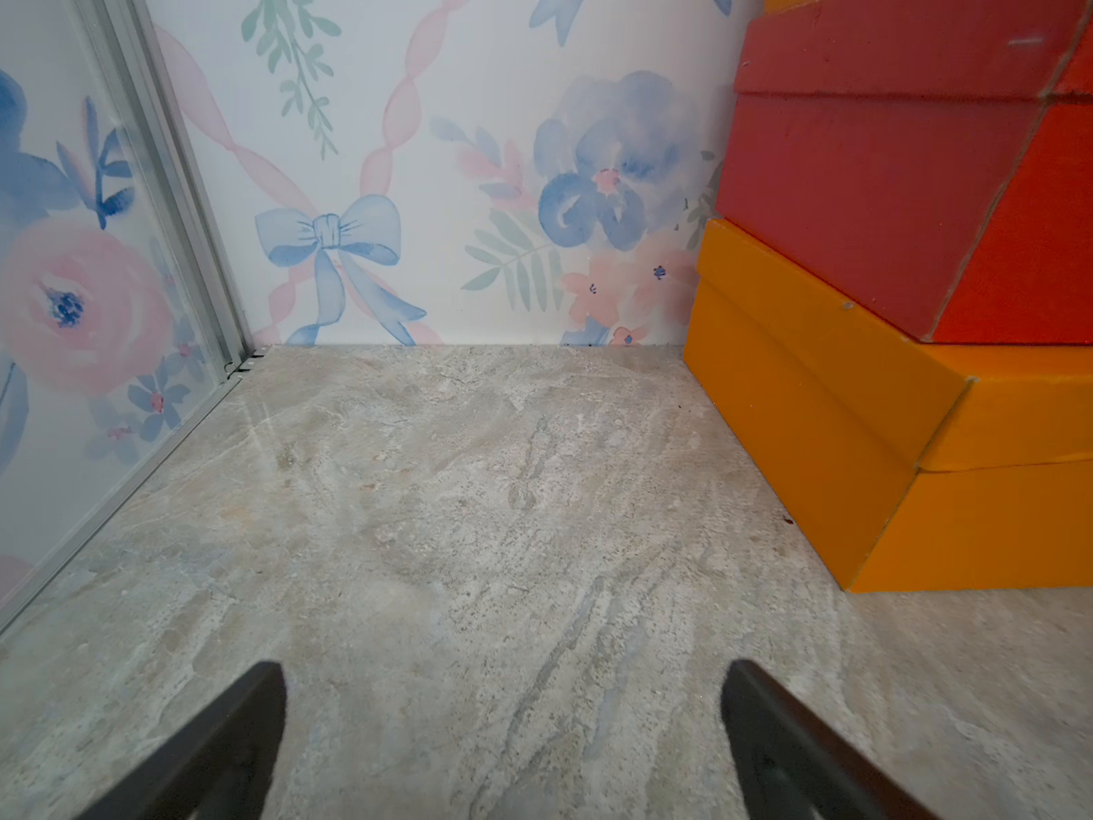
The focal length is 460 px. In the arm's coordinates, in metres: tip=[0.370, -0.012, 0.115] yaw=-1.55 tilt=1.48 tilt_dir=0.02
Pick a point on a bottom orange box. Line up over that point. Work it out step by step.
Bottom orange box: pixel (956, 468)
Where the gripper would land: below the image
Gap right in the image ≈ 0.181 m
Gap up in the image ≈ 0.092 m
Image right, in the arm's axes = (cos(yaw), sin(yaw)) = (cos(-1.55), sin(-1.55)) = (0.021, -1.000)
Image up, in the arm's axes = (-sin(yaw), cos(yaw)) = (1.000, 0.021)
Move = gap right × image right + gap up × image up = 0.181 × (0.021, -1.000) + 0.092 × (1.000, 0.021) = (0.096, -0.179) m
Target = tip + move = (0.370, -0.012) + (0.096, -0.179) = (0.466, -0.191) m
Length of the move = √(0.096² + (-0.179)²) = 0.203 m
Lined up before moving (within 0.02 m)? 0.203 ≥ 0.02, so no
